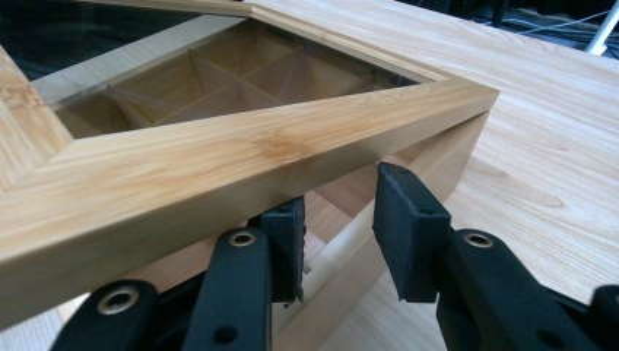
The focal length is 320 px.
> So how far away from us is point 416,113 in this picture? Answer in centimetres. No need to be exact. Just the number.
13
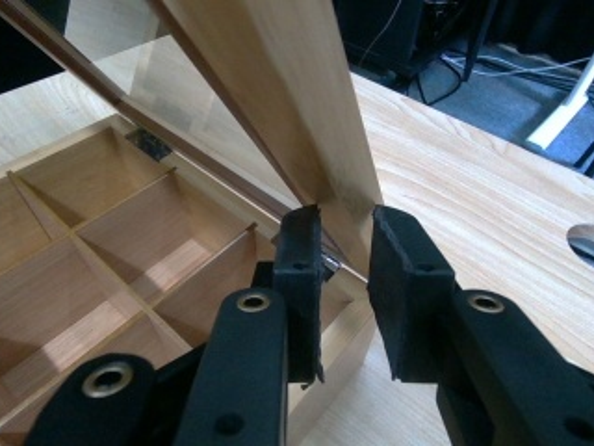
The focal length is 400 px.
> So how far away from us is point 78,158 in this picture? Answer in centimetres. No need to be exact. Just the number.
27
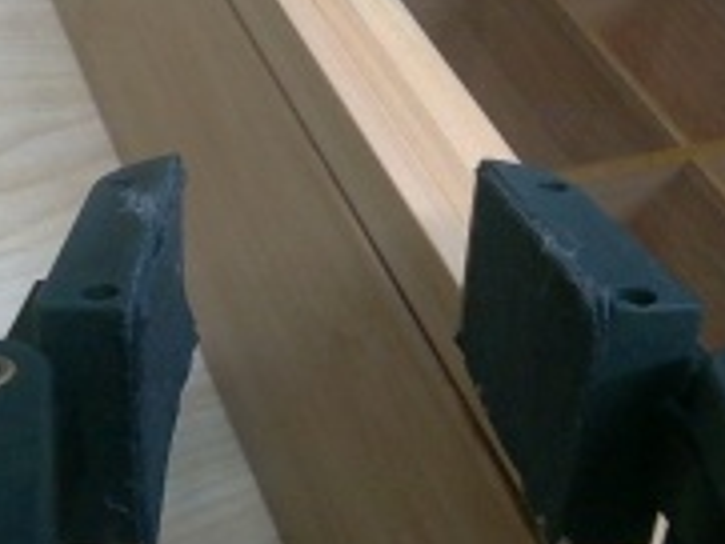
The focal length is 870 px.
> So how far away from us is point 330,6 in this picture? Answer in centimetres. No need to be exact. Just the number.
15
